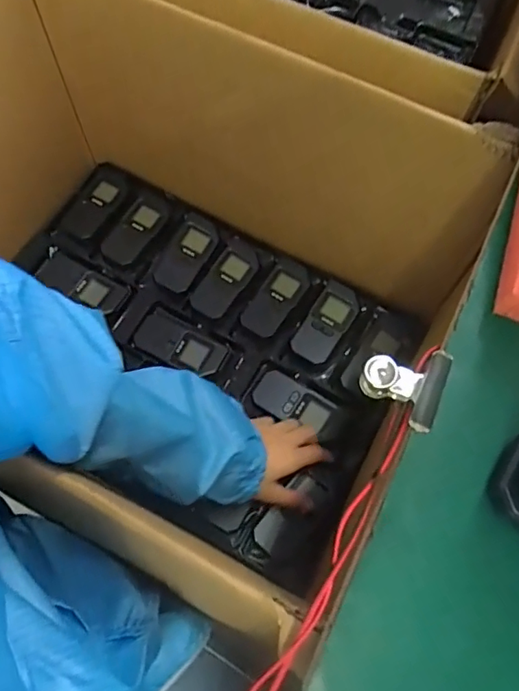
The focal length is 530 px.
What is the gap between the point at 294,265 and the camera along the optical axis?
27.88 inches

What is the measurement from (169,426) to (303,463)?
204mm

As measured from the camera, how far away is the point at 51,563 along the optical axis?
1.302 feet

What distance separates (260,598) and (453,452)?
0.466 feet

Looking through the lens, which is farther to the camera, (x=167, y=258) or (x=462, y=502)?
(x=167, y=258)

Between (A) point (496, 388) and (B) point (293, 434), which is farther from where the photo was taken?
(B) point (293, 434)

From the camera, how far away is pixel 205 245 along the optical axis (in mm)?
714

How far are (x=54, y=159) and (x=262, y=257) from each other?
280mm

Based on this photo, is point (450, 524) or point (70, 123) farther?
point (70, 123)

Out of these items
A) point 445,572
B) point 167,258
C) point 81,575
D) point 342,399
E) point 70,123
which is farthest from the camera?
point 167,258

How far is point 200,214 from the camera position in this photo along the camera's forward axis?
735mm

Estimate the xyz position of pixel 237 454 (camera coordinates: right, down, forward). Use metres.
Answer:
(-0.020, 0.100, 0.488)

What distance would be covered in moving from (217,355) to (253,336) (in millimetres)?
52

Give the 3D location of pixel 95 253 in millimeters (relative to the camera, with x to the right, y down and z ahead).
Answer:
(-214, -120, 694)

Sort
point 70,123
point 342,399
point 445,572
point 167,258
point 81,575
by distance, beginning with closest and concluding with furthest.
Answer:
point 445,572 → point 81,575 → point 70,123 → point 342,399 → point 167,258

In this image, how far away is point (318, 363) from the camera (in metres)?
0.661

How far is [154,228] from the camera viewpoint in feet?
2.353

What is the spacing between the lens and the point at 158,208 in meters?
0.726

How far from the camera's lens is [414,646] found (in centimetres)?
28.5

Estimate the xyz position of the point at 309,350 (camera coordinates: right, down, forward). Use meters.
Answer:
(0.063, 0.006, 0.664)

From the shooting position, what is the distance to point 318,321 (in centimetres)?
67.6

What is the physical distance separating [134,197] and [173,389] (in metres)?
0.357

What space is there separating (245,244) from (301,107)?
211 mm
